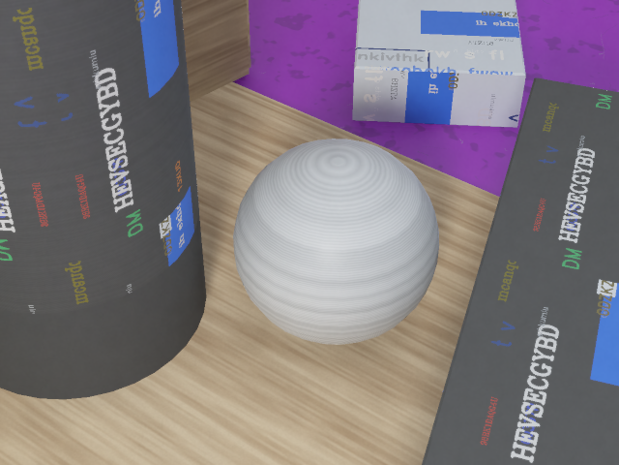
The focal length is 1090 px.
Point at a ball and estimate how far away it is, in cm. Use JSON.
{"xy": [336, 241], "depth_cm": 32.1}
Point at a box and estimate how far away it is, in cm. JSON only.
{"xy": [438, 62], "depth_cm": 44.5}
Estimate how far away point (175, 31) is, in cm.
29.8
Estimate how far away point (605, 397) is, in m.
0.280
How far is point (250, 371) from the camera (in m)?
0.357
